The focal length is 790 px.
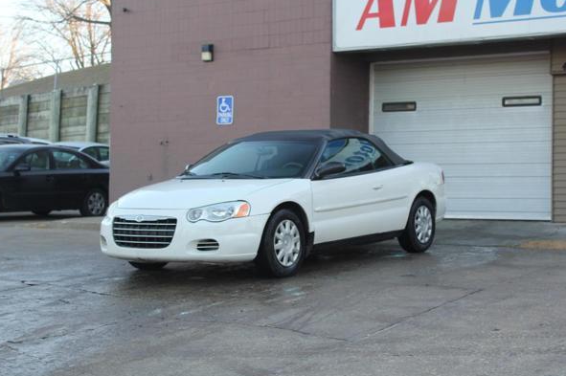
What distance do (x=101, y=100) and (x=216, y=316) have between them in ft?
98.2

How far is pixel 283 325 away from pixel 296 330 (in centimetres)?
18

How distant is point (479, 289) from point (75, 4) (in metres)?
42.8

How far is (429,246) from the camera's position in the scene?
9.88 meters

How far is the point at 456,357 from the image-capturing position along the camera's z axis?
498cm

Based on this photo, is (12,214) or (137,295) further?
(12,214)

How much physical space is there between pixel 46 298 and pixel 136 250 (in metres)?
0.93

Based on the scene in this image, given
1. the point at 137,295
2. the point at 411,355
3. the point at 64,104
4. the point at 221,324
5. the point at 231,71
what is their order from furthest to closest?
the point at 64,104
the point at 231,71
the point at 137,295
the point at 221,324
the point at 411,355

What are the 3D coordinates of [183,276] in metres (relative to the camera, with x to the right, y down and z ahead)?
(-1.04, 0.92, 8.20)

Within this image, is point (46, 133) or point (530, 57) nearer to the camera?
point (530, 57)

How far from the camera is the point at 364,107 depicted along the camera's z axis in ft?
48.0

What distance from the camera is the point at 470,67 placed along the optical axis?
45.8 ft

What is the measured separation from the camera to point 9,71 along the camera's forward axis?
199 feet

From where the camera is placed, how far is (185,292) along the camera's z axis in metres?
7.27

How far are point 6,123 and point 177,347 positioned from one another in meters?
37.8

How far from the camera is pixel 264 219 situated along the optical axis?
7.43 m

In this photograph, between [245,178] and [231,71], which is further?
[231,71]

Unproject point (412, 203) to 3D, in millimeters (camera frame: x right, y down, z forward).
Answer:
(1557, 185, 9468)

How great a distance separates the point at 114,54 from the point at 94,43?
41280mm

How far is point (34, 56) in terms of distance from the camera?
2192 inches

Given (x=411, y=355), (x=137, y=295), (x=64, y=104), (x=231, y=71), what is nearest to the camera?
(x=411, y=355)

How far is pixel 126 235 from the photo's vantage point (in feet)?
24.8

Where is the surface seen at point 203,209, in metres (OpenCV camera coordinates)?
(-0.74, 0.20, 7.30)
